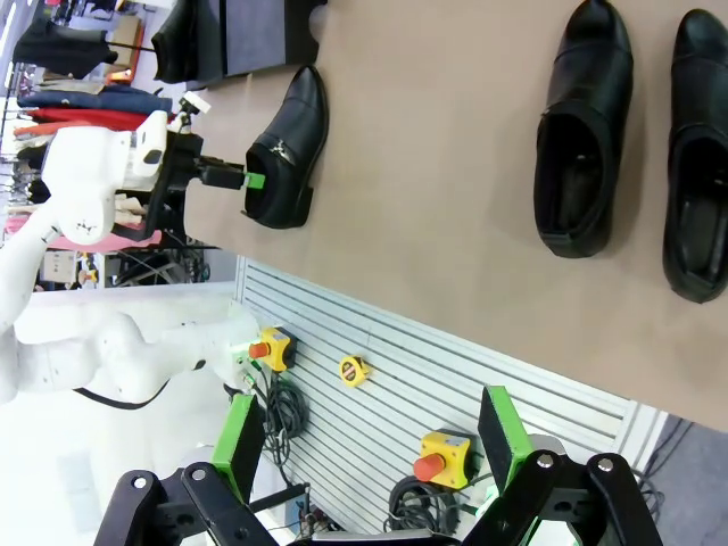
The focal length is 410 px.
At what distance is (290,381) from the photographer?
979 millimetres

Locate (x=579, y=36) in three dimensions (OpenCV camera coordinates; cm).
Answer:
(21.6, -24.7, 32.3)

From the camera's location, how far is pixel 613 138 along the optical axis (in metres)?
0.28

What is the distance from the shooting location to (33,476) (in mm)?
1405

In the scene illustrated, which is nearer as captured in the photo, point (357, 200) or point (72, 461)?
point (357, 200)

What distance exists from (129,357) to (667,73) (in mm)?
997

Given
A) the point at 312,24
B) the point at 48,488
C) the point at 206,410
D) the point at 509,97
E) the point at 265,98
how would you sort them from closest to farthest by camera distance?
the point at 509,97
the point at 312,24
the point at 265,98
the point at 48,488
the point at 206,410

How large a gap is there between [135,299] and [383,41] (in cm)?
179.0

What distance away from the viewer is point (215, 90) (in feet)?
2.97

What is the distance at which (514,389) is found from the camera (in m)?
0.58

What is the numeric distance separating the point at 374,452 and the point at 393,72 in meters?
0.70

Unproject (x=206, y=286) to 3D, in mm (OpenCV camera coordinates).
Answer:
(-914, 16, 2291)

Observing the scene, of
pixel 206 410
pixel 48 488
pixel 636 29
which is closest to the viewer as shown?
pixel 636 29

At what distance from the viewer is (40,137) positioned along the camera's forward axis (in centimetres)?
121.4

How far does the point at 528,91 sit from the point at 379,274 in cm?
31.1

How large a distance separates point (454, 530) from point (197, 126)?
110.1cm

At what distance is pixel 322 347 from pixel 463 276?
0.48m

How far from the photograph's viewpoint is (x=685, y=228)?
27.9 cm

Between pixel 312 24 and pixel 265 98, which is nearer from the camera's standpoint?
pixel 312 24

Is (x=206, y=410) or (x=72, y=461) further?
(x=206, y=410)

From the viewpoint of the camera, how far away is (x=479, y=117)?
447 millimetres

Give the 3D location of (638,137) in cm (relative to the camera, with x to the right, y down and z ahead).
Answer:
(26.8, -14.3, 32.3)

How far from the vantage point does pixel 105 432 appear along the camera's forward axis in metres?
1.75
